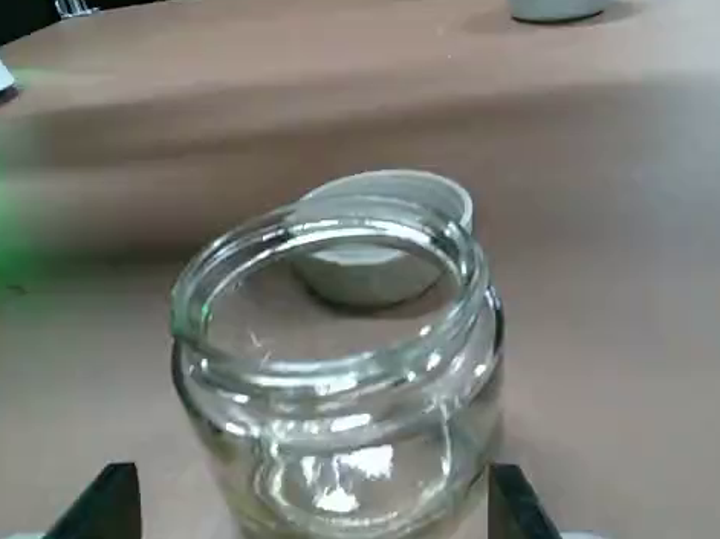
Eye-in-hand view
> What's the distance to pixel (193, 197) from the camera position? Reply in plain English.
Pixel (193, 197) is at a depth of 35.6 centimeters.
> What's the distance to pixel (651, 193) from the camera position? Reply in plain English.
Pixel (651, 193) is at a depth of 28.5 centimeters.
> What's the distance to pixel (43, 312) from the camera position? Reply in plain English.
Pixel (43, 312) is at a depth of 27.3 centimeters.
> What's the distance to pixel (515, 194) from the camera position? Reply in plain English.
Pixel (515, 194) is at a depth of 30.3 centimeters.
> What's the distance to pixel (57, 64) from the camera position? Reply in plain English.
Pixel (57, 64) is at a depth of 77.7 centimeters.
